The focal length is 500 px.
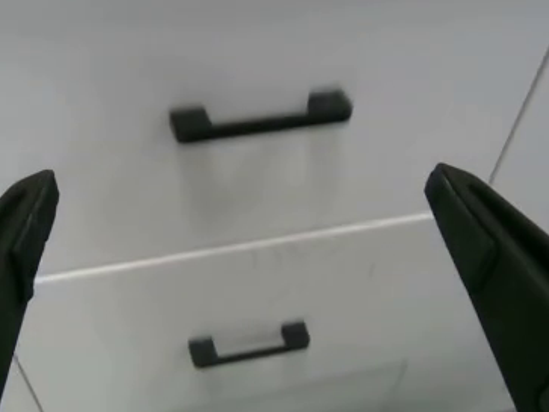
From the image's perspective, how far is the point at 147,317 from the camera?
37.1 cm

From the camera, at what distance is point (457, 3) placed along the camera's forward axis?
296 millimetres

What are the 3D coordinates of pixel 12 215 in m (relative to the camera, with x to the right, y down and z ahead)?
(-0.058, 0.002, 0.102)

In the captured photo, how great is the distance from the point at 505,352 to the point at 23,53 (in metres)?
0.231

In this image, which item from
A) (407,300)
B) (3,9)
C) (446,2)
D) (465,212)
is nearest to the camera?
(465,212)

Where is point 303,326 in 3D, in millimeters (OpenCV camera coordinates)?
(23, 106, 437)

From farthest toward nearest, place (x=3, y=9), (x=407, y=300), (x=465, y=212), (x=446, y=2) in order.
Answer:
(x=407, y=300), (x=446, y=2), (x=3, y=9), (x=465, y=212)

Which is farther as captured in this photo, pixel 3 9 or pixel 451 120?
pixel 451 120

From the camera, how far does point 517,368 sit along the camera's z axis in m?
0.102

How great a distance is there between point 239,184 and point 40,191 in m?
0.214

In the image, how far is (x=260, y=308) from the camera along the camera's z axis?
40.9 cm

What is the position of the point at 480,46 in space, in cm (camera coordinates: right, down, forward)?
(12.3, -9.7, 32.0)

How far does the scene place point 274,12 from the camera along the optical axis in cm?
26.0

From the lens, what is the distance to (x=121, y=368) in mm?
400

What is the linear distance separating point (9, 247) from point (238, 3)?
7.69 inches

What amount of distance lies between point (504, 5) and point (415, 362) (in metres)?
0.382

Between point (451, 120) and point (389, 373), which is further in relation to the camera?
point (389, 373)

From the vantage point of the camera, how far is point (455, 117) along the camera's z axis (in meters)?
0.351

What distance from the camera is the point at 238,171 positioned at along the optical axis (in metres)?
0.316

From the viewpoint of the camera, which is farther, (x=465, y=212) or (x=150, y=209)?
(x=150, y=209)

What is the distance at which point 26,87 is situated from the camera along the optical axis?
0.236 meters

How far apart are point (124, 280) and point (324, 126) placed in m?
0.173

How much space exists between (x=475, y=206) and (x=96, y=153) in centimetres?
21.6
